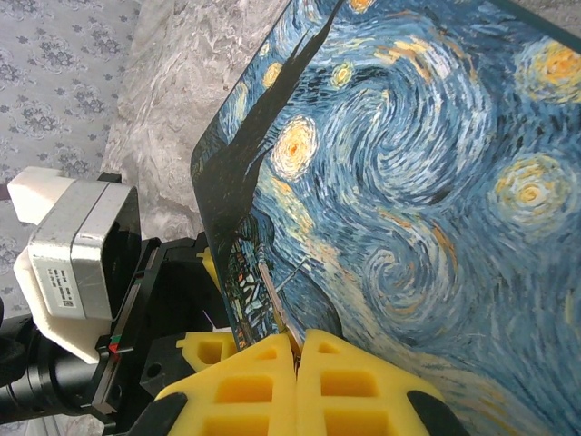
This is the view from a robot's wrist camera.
1. Need to know how much deeper the point at (54,399) is than the point at (408,143). [meters]
0.076 m
2. How far into the scene is the point near (275,304), counting from the camera in meters?
0.115 m
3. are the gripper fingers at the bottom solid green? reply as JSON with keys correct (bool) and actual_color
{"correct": false, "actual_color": "yellow"}
4. What's the distance to the point at (395,93) from the camera position in meters?
0.098 m
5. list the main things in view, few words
gripper fingers, swirly painting-print mat, silver boxy device, marbled surface, floral-patterned backdrop
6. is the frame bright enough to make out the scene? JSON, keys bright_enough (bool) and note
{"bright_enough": true, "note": "evenly lit, scene is clearly visible"}
